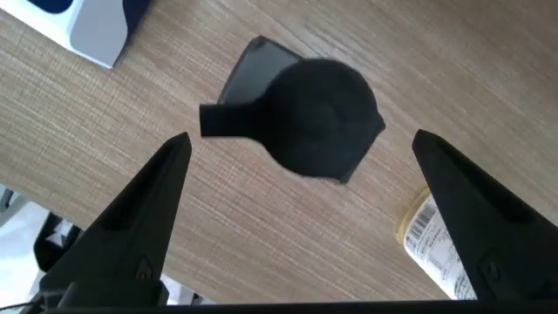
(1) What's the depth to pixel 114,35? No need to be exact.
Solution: 17 centimeters
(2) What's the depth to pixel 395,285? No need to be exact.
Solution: 21 centimeters
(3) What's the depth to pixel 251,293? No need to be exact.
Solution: 21 centimeters
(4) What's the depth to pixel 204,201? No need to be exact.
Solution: 20 centimeters
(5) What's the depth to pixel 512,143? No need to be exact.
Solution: 20 centimeters
